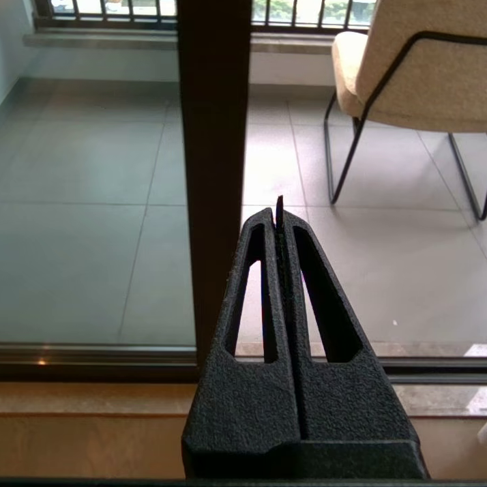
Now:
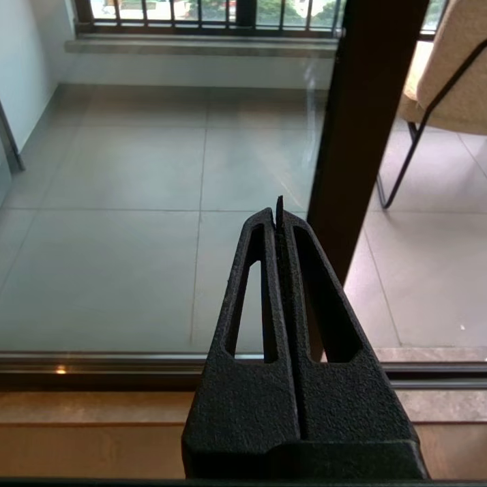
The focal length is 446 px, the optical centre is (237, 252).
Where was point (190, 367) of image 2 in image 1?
[105, 358]
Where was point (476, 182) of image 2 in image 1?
[429, 179]
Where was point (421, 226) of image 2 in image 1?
[367, 222]
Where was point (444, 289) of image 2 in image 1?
[381, 284]
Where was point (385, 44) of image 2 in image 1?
[214, 30]
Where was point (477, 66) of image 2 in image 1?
[409, 61]
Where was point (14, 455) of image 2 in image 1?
out of view
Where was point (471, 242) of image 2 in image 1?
[416, 238]
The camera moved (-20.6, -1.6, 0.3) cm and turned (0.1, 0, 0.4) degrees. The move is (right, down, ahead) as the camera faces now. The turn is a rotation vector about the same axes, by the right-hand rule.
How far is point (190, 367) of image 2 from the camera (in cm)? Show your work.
Same point in image 1: (105, 358)
Lens distortion: small
With the camera's turn undone = (105, 358) rotated by (-0.1, 0, -0.4) degrees = (106, 360)
Shift in x = 106 - 190 = -84 px
Pixels from centre = 106 - 237 = -131 px
Depth = (focal length * move right - pixels from centre * move ahead) / shift = (446 * (-20.6) - (-131) * 0.3) / (-84) = (-9187.6 - (-39.3)) / (-84) = -9148.3 / (-84) = 108.9 cm
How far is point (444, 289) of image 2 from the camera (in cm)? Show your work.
Same point in image 1: (381, 284)
Lens distortion: small
With the camera's turn undone = (381, 284) rotated by (-0.1, 0, -0.4) degrees = (381, 284)
Shift in x = 381 - 444 = -63 px
Pixels from centre = 381 - 237 = 144 px
Depth = (focal length * move right - pixels from centre * move ahead) / shift = (446 * (-20.6) - 144 * 0.3) / (-63) = (-9187.6 - 43.2) / (-63) = -9230.8 / (-63) = 146.5 cm
